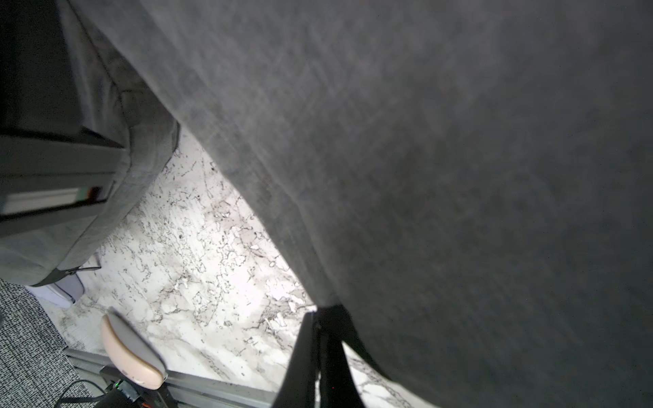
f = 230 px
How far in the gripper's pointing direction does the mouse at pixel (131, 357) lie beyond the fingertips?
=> 10.1 centimetres
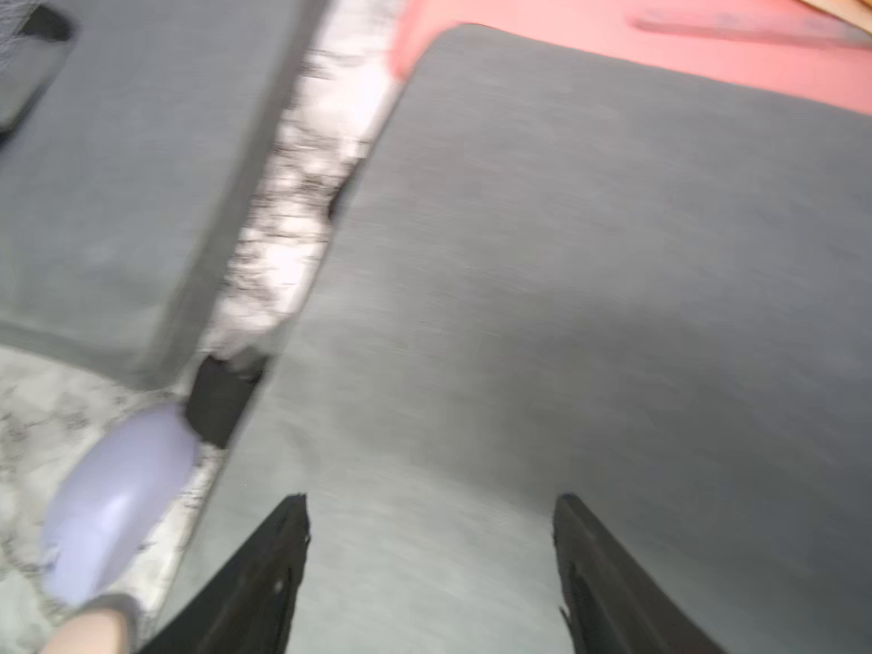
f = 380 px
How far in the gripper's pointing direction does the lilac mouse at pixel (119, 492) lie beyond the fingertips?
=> 8.5 centimetres
